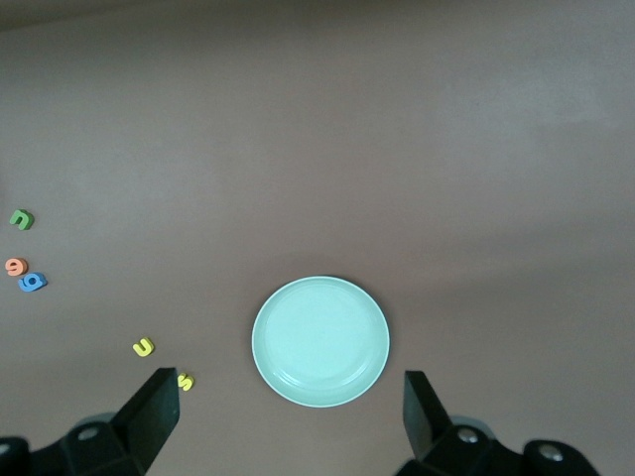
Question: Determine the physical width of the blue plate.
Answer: about 19.7 cm

